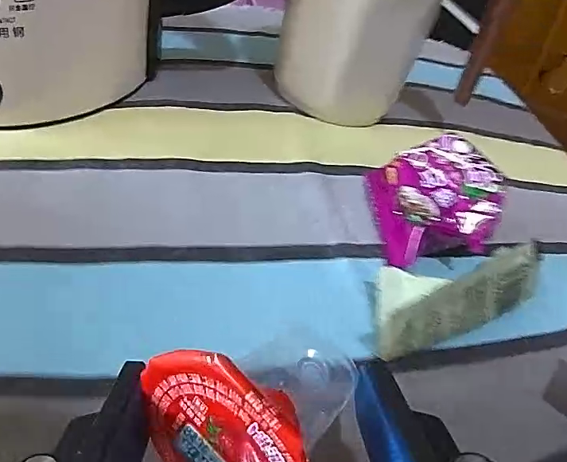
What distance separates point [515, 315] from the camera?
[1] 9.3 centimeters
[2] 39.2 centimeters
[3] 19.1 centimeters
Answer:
3
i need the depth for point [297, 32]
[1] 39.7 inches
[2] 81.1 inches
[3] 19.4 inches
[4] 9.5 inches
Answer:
4
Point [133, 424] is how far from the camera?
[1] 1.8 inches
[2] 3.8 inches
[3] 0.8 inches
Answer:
2
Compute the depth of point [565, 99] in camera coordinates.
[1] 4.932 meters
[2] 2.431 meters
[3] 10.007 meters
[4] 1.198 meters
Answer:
4
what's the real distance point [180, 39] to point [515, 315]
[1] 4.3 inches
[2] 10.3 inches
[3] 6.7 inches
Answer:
2
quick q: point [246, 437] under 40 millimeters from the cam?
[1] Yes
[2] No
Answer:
2
